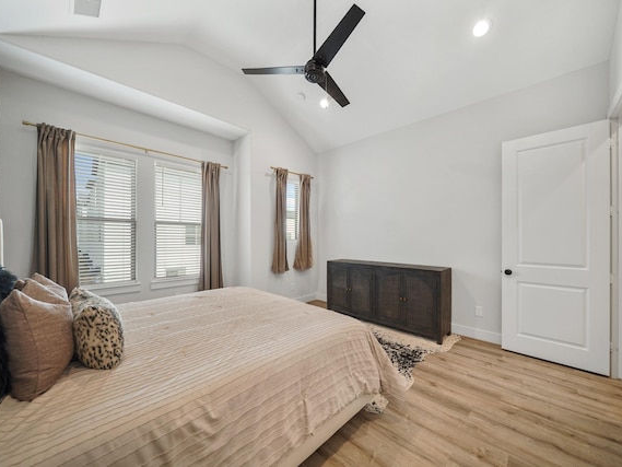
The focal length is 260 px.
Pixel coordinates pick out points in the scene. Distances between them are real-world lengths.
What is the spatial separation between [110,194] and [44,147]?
0.68m

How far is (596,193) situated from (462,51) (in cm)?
182

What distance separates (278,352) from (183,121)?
3380 mm

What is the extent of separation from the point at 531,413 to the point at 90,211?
4.37 meters

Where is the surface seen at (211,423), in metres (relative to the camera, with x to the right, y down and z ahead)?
(-0.37, 0.72, 0.96)

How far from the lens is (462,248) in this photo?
3141 millimetres

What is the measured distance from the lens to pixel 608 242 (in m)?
2.22

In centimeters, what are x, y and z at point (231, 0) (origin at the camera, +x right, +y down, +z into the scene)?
(-80, -233, 254)

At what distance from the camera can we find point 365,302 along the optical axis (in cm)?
351

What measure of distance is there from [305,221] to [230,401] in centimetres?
363

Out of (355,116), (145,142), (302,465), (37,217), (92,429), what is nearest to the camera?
(92,429)

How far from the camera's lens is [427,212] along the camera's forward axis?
344cm

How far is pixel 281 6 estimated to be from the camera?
8.53 feet

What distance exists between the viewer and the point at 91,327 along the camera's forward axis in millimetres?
1106

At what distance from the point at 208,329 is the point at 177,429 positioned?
0.72 metres

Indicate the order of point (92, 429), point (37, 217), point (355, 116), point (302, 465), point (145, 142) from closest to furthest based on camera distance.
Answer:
1. point (92, 429)
2. point (302, 465)
3. point (37, 217)
4. point (145, 142)
5. point (355, 116)

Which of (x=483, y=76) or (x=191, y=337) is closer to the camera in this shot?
(x=191, y=337)

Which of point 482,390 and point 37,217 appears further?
point 37,217

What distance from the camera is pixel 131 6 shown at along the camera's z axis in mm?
2266

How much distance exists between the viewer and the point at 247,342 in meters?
1.38

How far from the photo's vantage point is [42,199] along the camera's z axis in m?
2.45

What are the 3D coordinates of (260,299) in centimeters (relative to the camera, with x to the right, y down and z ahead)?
(-45, 59, 228)

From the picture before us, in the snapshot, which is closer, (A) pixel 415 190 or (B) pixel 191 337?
(B) pixel 191 337
